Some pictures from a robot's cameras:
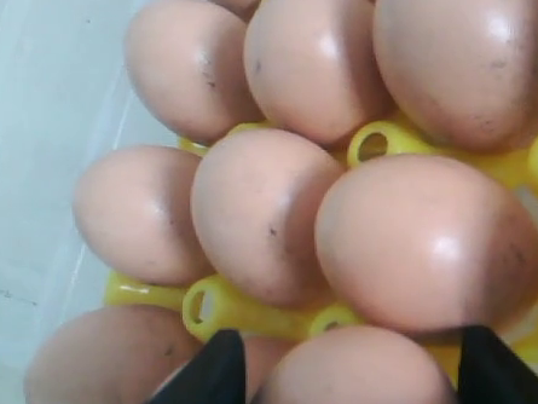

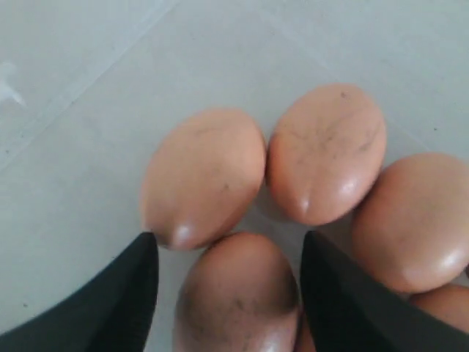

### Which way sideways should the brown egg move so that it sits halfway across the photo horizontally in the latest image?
left

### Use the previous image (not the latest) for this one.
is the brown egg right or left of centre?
right

